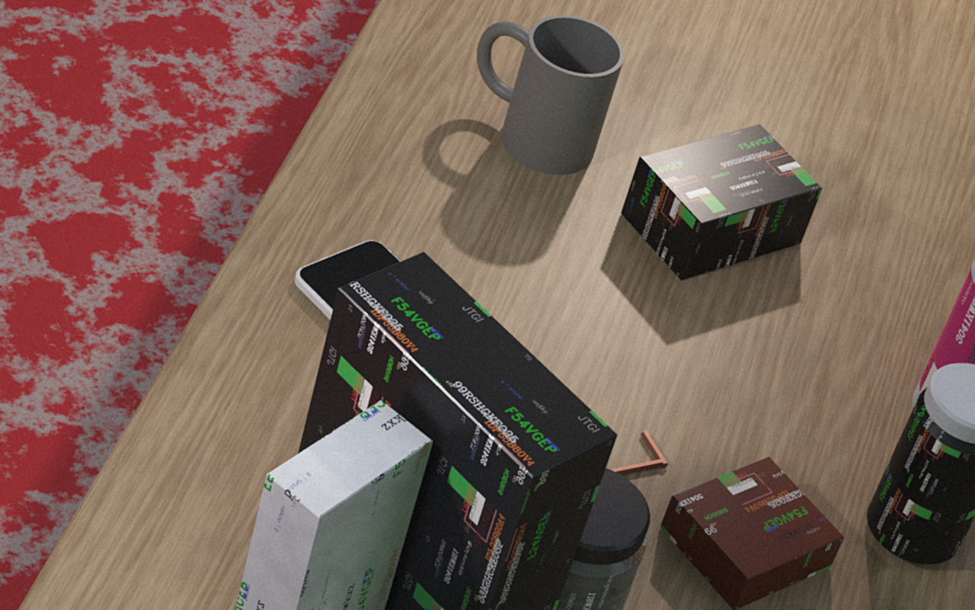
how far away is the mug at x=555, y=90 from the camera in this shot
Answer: about 1.81 m
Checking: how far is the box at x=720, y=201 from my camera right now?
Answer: about 1.79 m
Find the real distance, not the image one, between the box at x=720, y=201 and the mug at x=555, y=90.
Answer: about 0.13 m
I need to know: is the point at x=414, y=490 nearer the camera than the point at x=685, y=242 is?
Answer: yep
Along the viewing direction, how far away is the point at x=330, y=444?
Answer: about 1.38 m
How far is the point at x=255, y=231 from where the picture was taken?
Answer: about 1.75 m
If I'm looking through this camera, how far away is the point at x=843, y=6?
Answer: about 2.08 m
